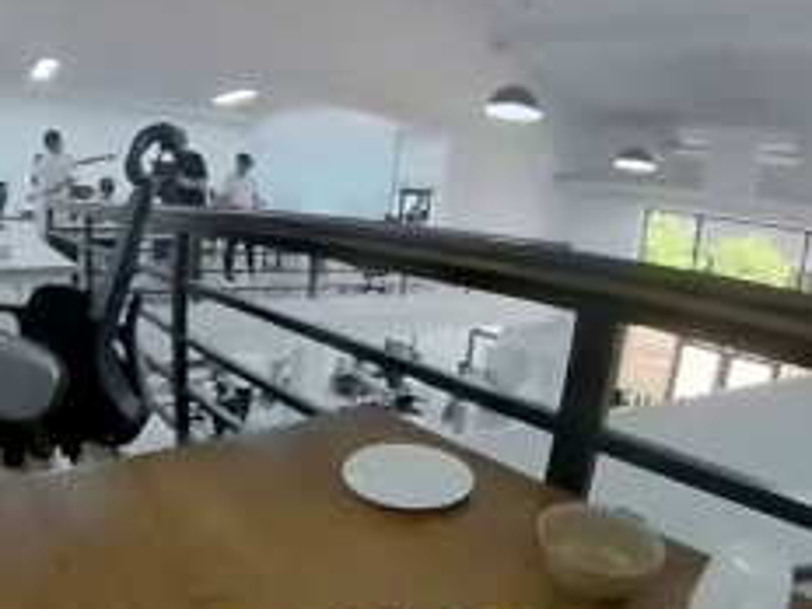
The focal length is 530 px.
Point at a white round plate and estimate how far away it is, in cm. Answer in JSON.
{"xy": [407, 477], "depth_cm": 61.9}
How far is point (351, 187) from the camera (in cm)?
481.9
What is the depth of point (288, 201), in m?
4.660
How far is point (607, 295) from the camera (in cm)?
63.8
